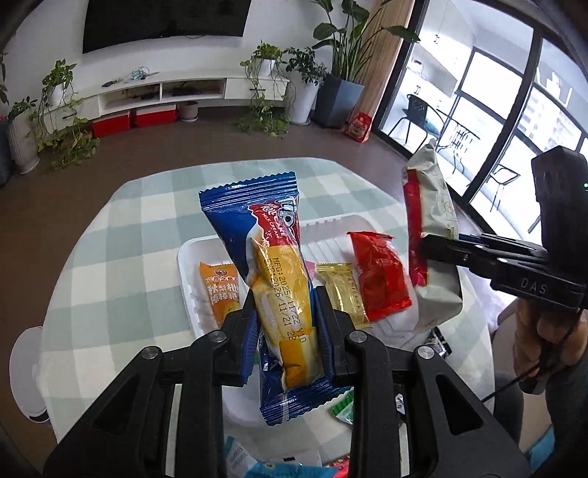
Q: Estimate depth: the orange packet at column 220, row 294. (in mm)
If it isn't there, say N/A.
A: 223
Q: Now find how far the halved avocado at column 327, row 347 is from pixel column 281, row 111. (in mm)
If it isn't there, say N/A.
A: N/A
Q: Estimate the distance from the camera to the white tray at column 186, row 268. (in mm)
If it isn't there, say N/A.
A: 224
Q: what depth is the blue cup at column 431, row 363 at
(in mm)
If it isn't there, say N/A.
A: N/A
